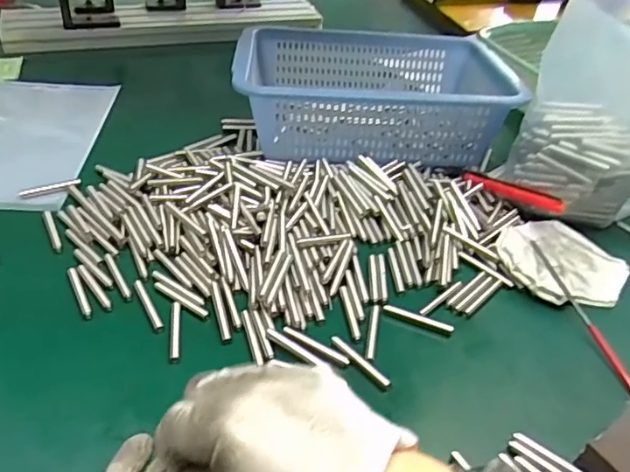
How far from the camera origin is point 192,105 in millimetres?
792

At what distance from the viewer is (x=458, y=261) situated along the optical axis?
545mm

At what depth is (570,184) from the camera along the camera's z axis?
575mm

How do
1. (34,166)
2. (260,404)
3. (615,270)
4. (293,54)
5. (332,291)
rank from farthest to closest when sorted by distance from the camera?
(293,54) → (34,166) → (615,270) → (332,291) → (260,404)

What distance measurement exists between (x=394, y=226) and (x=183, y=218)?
0.206 meters

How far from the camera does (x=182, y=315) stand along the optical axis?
469 millimetres

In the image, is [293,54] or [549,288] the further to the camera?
[293,54]

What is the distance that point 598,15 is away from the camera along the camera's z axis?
52.3 cm

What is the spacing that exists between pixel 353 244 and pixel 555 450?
0.238m

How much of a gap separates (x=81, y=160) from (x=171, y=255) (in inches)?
7.96

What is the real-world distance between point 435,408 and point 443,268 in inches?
5.77

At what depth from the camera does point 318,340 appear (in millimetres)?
456

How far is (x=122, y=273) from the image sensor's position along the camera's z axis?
50.1 centimetres

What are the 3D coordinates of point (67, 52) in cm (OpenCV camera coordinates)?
(-37.9, -28.2, 88.3)

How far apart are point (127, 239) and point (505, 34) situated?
69.1cm

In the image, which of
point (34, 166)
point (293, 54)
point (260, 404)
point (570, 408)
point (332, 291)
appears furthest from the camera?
point (293, 54)

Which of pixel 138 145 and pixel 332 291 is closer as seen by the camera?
pixel 332 291

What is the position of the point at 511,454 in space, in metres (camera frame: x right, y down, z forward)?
(0.132, 0.148, 0.394)

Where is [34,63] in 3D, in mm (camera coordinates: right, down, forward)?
(-418, -258, 858)

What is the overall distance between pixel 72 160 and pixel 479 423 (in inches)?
19.55

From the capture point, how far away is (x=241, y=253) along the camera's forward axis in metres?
0.519

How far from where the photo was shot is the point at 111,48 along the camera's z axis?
91.2 cm

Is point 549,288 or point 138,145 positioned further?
point 138,145
